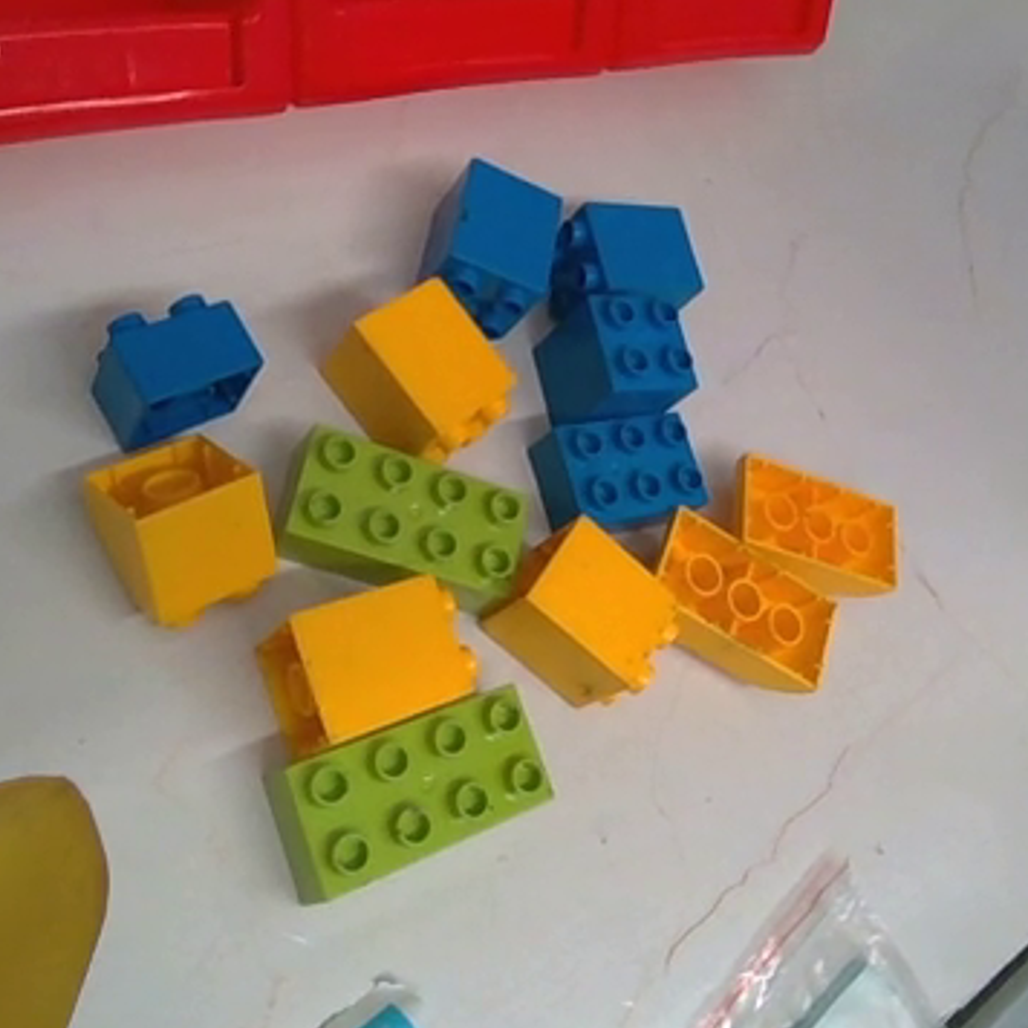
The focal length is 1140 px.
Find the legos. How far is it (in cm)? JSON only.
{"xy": [405, 515], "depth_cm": 30.1}
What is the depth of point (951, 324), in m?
0.494
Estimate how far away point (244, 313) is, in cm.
32.0
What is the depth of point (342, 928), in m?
0.271
